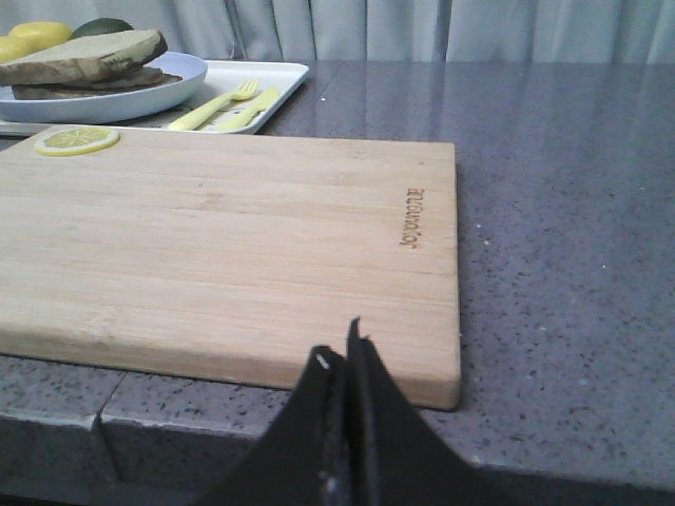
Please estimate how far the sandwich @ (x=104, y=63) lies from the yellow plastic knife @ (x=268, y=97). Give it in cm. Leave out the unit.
15.9
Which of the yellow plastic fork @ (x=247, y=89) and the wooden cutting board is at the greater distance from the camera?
yellow plastic fork
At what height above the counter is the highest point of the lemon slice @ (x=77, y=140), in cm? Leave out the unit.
2.0
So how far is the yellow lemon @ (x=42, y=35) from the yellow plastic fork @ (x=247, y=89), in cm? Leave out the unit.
26.4
